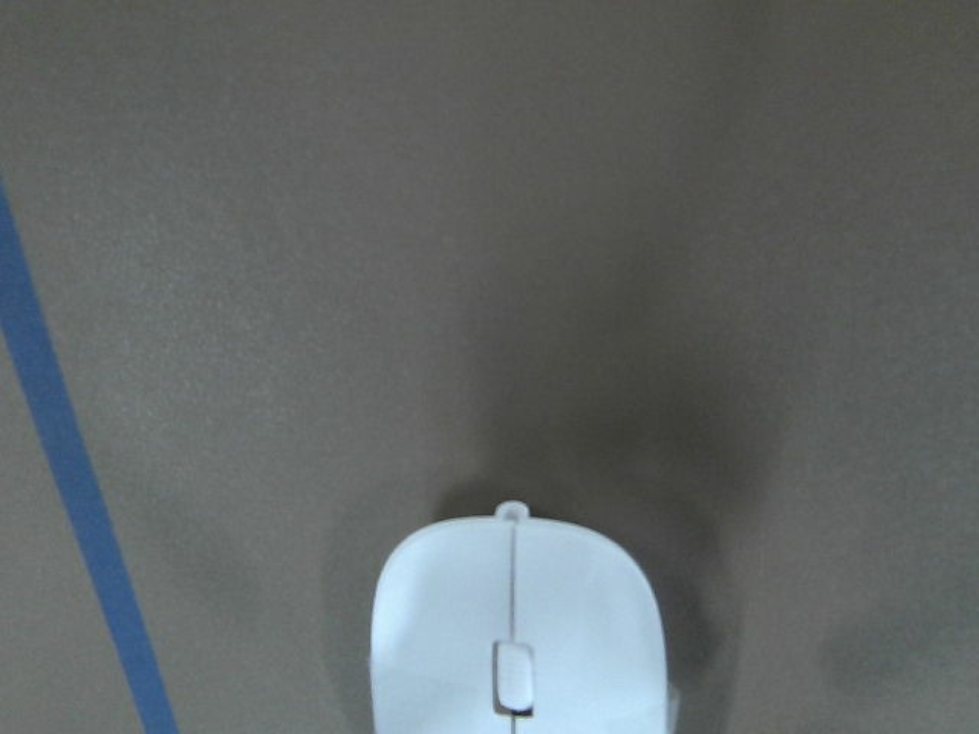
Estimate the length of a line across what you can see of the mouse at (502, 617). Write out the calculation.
True size ~ 5.6 cm
Endpoints: (372, 617), (660, 617)
Size in pixels = 660 - 372 = 288 px
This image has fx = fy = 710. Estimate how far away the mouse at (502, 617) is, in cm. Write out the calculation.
Depth = focal length * true size / size in pixels = 710 * 5.6 / 288 = 13.8 cm
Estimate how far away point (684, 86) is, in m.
0.106
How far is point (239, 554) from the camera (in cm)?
16.1
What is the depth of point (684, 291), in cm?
12.0
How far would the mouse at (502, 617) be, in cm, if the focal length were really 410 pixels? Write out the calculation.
Depth = focal length * true size / size in pixels = 410 * 5.6 / 288 = 8.0 cm
